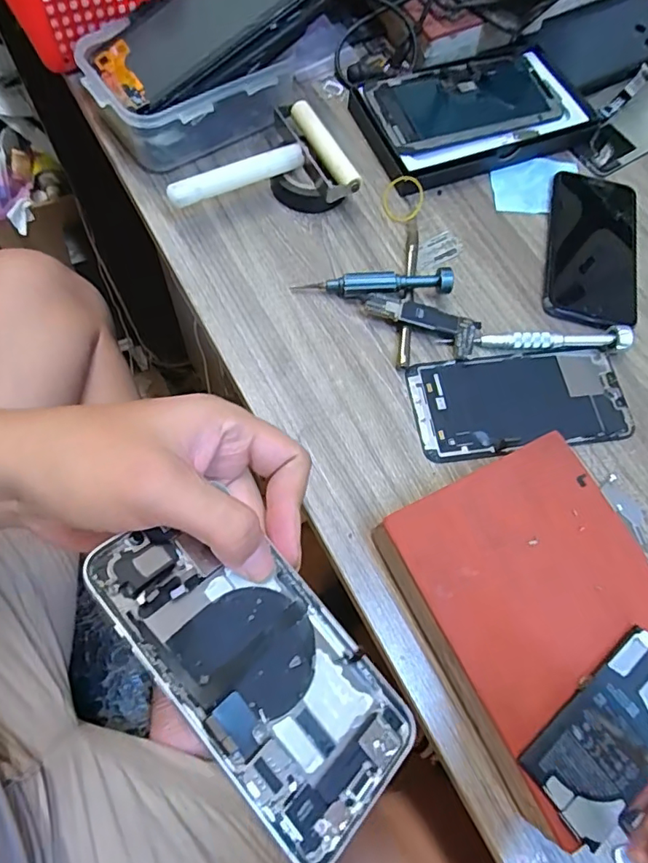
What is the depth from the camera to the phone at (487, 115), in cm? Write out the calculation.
Opposite edges: (367, 144), (573, 92)
Real size across the line of sight ~ 16.9 cm
Size in the image = sqrt((573 - 367)**2 + (144 - 92)**2) = 212 px
Focal length ~ 520 px
Depth = focal length * real size / size in the image = 520 * 16.9 / 212 = 41.5 cm
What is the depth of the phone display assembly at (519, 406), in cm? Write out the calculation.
Opposite edges: (413, 416), (620, 388)
Real size across the line of sight ~ 13.6 cm
Size in the image = sqrt((620 - 413)**2 + (416 - 388)**2) = 209 px
Depth = focal length * real size / size in the image = 520 * 13.6 / 209 = 33.8 cm
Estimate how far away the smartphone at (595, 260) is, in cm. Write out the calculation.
Opposite edges: (590, 177), (590, 327)
Real size across the line of sight ~ 11.1 cm
Size in the image = 327 - 177 = 150 px
Depth = focal length * real size / size in the image = 520 * 11.1 / 150 = 38.5 cm
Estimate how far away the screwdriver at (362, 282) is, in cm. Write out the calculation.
Opposite edges: (291, 288), (454, 281)
Real size across the line of sight ~ 11.0 cm
Size in the image = sqrt((454 - 291)**2 + (288 - 281)**2) = 163 px
Depth = focal length * real size / size in the image = 520 * 11.0 / 163 = 35.1 cm
